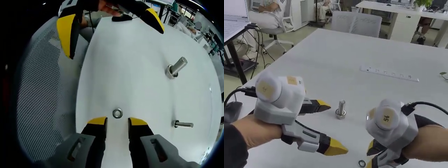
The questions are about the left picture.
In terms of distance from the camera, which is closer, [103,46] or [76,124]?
[76,124]

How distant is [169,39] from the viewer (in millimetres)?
209

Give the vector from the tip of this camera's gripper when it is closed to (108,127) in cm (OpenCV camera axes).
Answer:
(-1.6, 1.8, 0.0)

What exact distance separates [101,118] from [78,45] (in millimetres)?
203

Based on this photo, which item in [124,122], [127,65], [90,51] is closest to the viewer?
[124,122]

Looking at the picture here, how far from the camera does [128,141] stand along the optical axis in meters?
0.113

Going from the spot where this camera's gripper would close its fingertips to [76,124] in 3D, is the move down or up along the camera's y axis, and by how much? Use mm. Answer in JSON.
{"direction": "down", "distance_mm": 22}

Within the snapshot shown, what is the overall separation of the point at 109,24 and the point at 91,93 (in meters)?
0.301

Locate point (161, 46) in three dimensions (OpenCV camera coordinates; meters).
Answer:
(0.157, -0.131, 0.190)

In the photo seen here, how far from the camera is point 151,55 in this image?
0.576 ft

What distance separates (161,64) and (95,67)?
0.563 ft

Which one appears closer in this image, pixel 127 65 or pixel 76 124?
pixel 76 124

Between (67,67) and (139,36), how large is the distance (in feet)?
0.788

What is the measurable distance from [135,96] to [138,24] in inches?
13.09

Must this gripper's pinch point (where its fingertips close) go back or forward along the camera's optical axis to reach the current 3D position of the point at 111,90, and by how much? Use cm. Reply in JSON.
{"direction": "forward", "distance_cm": 2.4}

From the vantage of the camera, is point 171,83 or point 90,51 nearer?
point 171,83

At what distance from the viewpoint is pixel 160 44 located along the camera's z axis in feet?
0.637

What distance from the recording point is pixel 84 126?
0.127m

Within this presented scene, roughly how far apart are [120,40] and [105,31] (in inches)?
3.21

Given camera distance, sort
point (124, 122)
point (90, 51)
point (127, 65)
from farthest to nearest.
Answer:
1. point (90, 51)
2. point (127, 65)
3. point (124, 122)

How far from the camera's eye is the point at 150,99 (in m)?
0.138

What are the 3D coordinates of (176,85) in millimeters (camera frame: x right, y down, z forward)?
(161, -1, 144)

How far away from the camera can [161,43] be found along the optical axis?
0.197 metres

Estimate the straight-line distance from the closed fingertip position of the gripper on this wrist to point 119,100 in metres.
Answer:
0.037

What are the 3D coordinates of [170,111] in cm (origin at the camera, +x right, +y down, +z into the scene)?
(12.5, 5.9, 12.5)

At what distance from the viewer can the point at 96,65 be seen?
0.566 feet

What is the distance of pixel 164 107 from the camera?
0.130m
